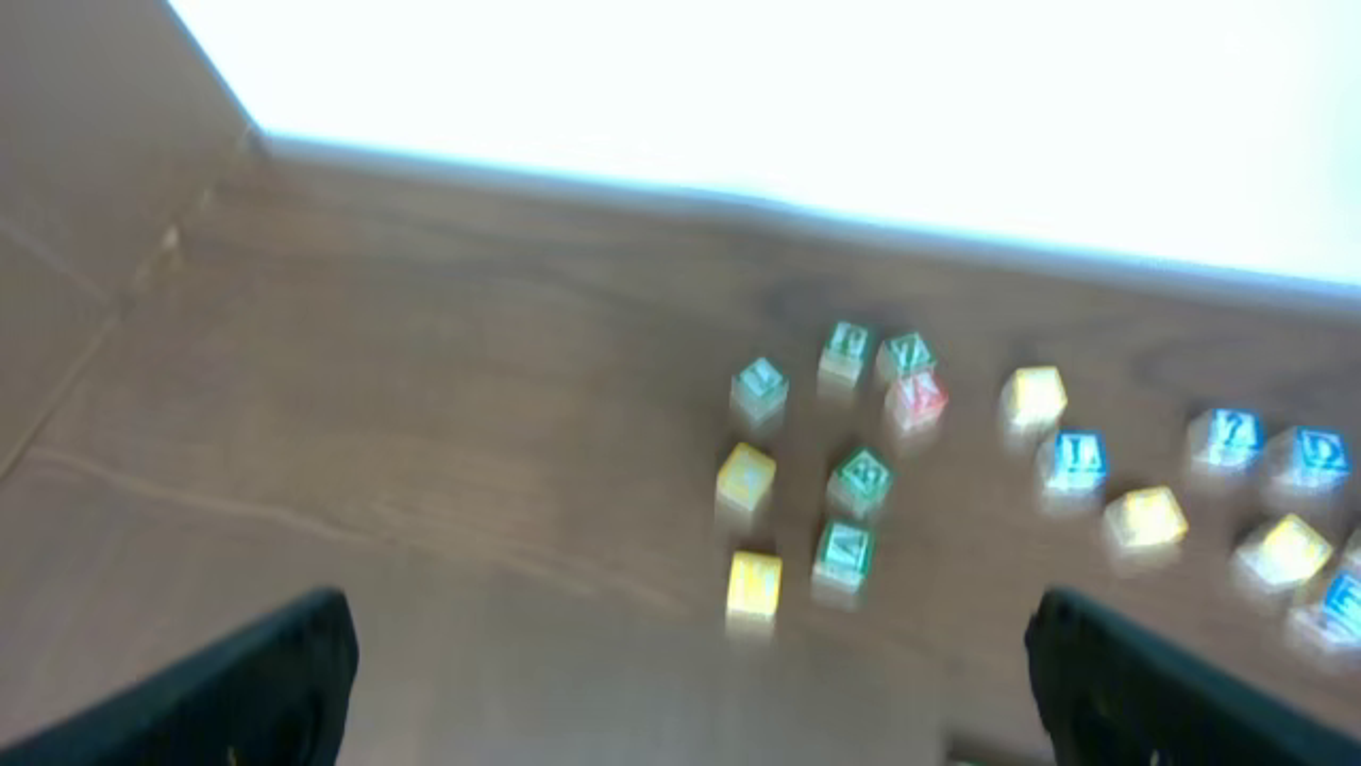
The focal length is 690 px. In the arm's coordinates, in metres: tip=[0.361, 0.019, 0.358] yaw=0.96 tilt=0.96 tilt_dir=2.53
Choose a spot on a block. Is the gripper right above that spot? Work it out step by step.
Block: at (862, 477)
Spot straight below the gripper: (684, 731)
Offset right in the picture ≈ 0.116 m
Offset up in the picture ≈ 0.148 m
Picture right, in the arm's axes = (cos(yaw), sin(yaw)) = (cos(0.96), sin(0.96)) = (0.574, 0.819)
Picture up, in the arm's axes = (-sin(yaw), cos(yaw)) = (-0.819, 0.574)
Move = offset right * picture right + offset up * picture up = 0.116 * (0.574, 0.819) + 0.148 * (-0.819, 0.574) = (-0.055, 0.180) m
Goal = tip + move = (0.361, 0.019) + (-0.055, 0.180) = (0.306, 0.199) m
Distance to move = sqrt((-0.055)^2 + 0.180^2) = 0.188 m
Lined up (within 0.02 m)? 0.188 >= 0.02, so no
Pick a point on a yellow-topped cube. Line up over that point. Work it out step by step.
Yellow-topped cube: at (753, 581)
Spot straight below the gripper: (684, 731)
Offset right in the picture ≈ 0.042 m
Offset up in the picture ≈ 0.082 m
Picture right, in the arm's axes = (cos(yaw), sin(yaw)) = (cos(0.96), sin(0.96)) = (0.574, 0.819)
Picture up, in the arm's axes = (-sin(yaw), cos(yaw)) = (-0.819, 0.574)
Move = offset right * picture right + offset up * picture up = 0.042 * (0.574, 0.819) + 0.082 * (-0.819, 0.574) = (-0.043, 0.081) m
Goal = tip + move = (0.361, 0.019) + (-0.043, 0.081) = (0.318, 0.100) m
Distance to move = sqrt((-0.043)^2 + 0.081^2) = 0.092 m
Lined up before the move (within 0.02 m)? 0.092 >= 0.02, so no
